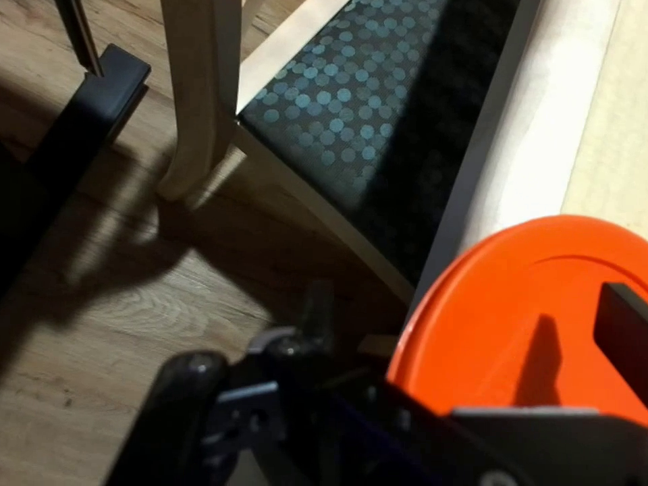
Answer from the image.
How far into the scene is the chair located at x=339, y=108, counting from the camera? 52.1 centimetres.
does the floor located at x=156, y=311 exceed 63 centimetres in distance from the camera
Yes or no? Yes.
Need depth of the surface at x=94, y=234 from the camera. 90.7 centimetres.
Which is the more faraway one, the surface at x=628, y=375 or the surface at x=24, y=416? The surface at x=24, y=416.
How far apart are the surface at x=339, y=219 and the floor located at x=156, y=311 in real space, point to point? 49.5 centimetres.
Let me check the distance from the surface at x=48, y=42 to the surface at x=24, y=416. 64.7 centimetres.
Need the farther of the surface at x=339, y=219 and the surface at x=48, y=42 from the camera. The surface at x=48, y=42.
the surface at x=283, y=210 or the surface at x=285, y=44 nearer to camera The surface at x=285, y=44.
